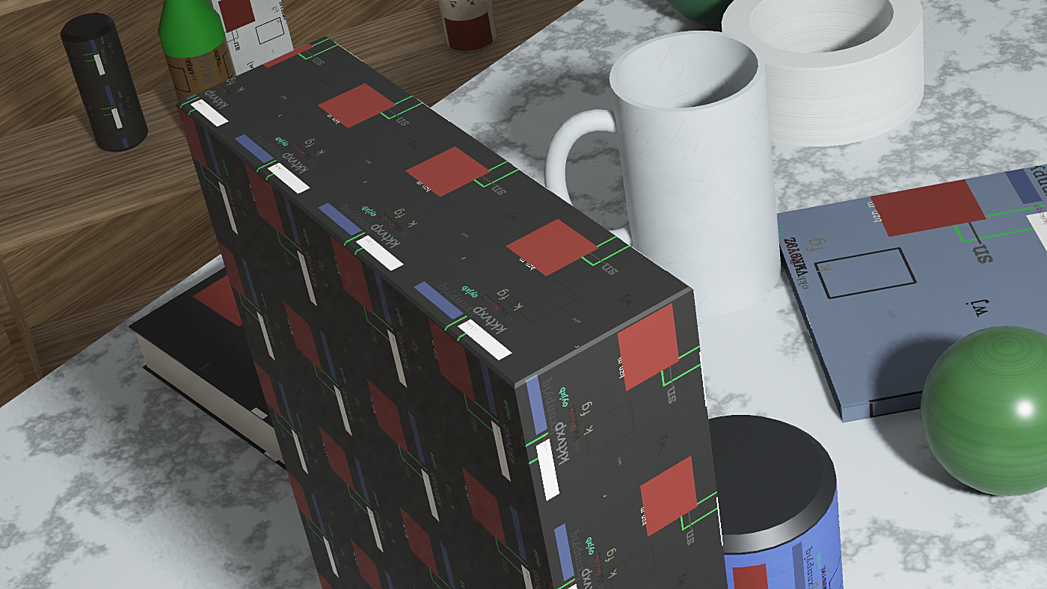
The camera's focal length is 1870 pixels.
- what is the distance from camera to the ball at (990, 410) minus the distance to the surface at (637, 561)
- 8.6 inches
- depth of the surface at (725, 457)
- 24.6 inches
- Is the surface at (818, 125) farther from the camera than the mug at (692, 164)? Reply YES or NO.
- YES
- Is the surface at (699, 20) nearer to the camera than the surface at (978, 202), or the other way round?
- the surface at (978, 202)
- Need depth of the surface at (922, 335) from the camera.
- 32.9 inches
- What is the distance between the camera and the surface at (161, 290)?
- 82.2 inches
- Any idea how far the ball at (990, 410) is from the mug at (692, 164)?
- 7.2 inches
